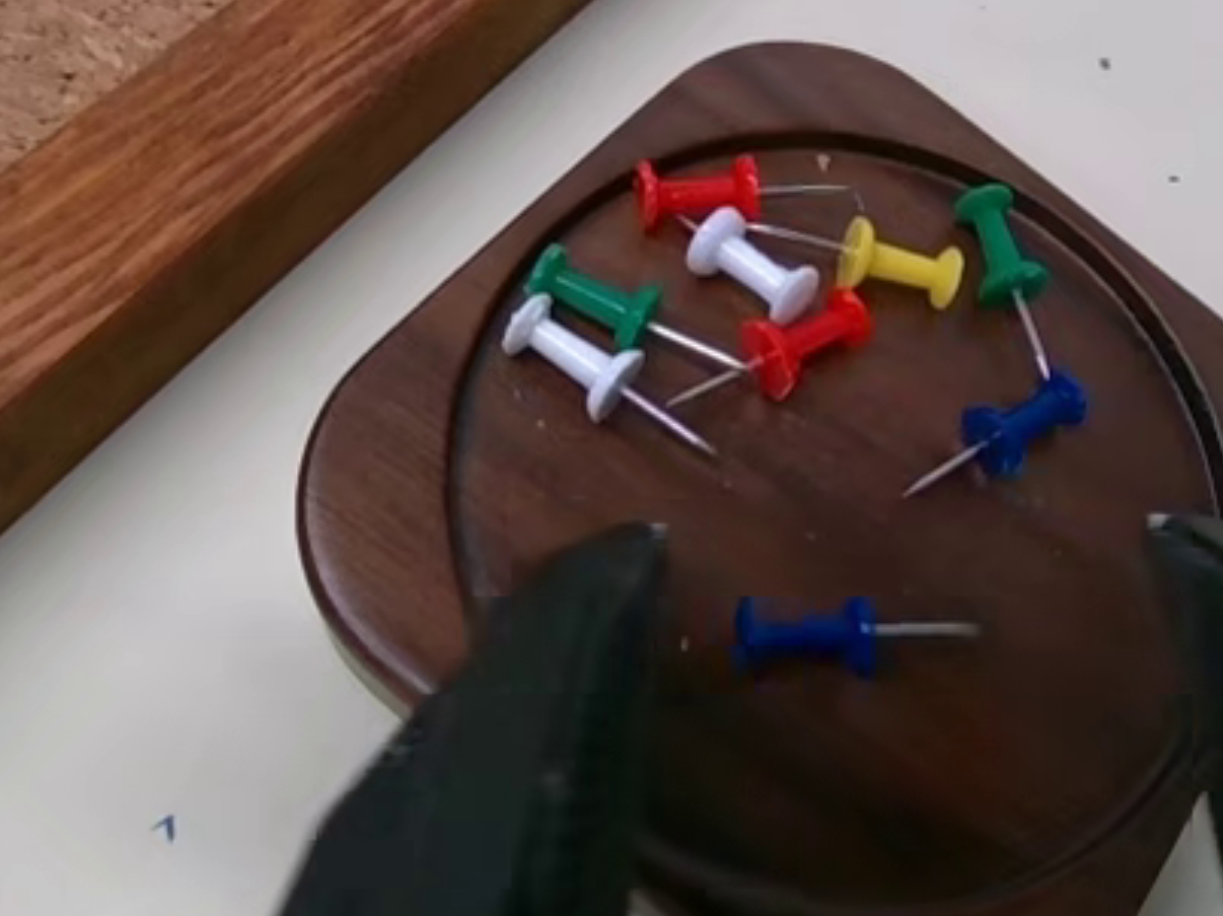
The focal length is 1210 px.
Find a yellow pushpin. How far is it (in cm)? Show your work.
Pixel: (868, 260)
Edge pixels: (844, 250), (959, 278)
Apparent size = sqrt((959 - 844)**2 + (278 - 250)**2) = 118 px
Physical size ~ 1.4 cm
Depth = focal length * physical size / apparent size = 1210 * 1.4 / 118 = 14.4 cm
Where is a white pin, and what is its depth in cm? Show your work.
Pixel: (719, 251)
Edge pixels: (699, 232), (810, 300)
Apparent size = sqrt((810 - 699)**2 + (300 - 232)**2) = 130 px
Physical size ~ 1.4 cm
Depth = focal length * physical size / apparent size = 1210 * 1.4 / 130 = 13.0 cm
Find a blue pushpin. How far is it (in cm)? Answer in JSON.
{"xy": [847, 634], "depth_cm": 12.0}
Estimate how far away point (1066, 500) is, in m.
0.133
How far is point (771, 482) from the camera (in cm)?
12.7
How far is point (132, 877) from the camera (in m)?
0.104
